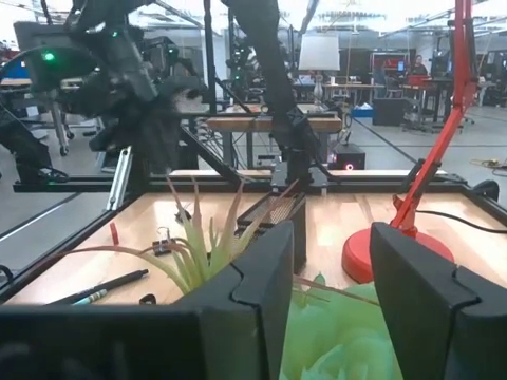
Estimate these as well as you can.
For alignment with the dark pen seen at (134, 276), how much vertical motion in the tool frame does the gripper need (cm)? Down: 20.3 centimetres
How far ahead, along the approach direction, is the teal pen seen at (96, 296) from the gripper fingers (cm)? 23.9 centimetres
Ignoring left-right and up-down, how far ahead of the fingers along the tool axis is the dark pen seen at (134, 276) (cm)? 27.6 centimetres
